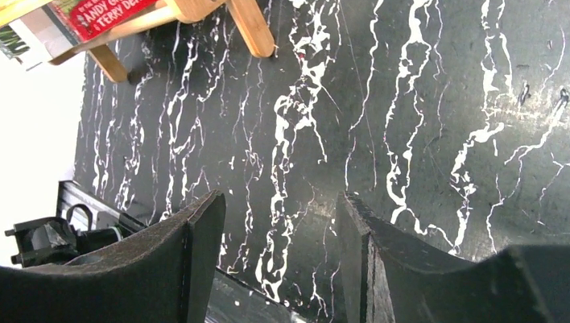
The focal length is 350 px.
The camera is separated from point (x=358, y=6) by 12.3in.
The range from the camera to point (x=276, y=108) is 14.8in.
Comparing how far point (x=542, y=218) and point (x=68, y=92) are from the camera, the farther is point (x=68, y=92).
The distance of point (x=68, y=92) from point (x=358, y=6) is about 27.6in.
